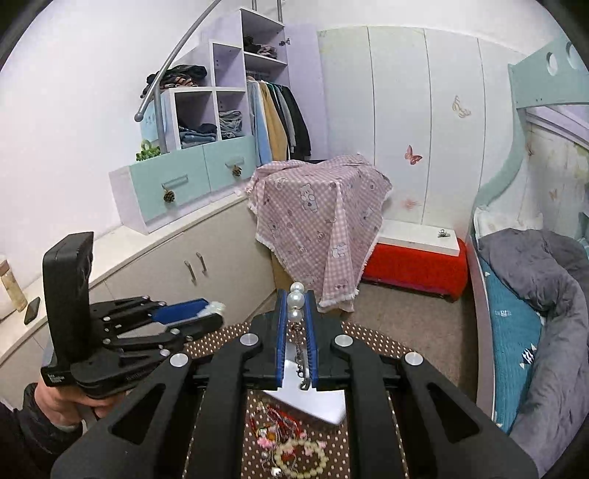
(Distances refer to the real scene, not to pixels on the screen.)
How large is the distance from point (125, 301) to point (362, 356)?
0.217 meters

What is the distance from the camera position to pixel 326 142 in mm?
1496

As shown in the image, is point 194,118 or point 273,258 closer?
point 194,118

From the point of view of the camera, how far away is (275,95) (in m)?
1.195

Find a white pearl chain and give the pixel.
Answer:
[296, 300]

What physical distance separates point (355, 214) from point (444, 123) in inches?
35.96

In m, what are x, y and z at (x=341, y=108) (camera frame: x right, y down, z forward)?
(0.336, -0.927, 1.385)

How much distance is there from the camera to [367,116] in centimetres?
132.9

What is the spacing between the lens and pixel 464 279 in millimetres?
1121

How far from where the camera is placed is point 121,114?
2.590 feet

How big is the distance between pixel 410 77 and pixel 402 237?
108.3 cm

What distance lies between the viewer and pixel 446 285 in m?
1.206

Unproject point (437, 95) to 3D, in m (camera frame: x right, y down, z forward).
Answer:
(0.922, -0.925, 1.017)

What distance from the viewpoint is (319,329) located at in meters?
0.088

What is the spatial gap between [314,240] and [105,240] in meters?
1.041

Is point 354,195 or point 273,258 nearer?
point 354,195

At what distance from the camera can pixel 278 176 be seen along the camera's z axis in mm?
1123

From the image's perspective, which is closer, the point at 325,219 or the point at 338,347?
the point at 338,347
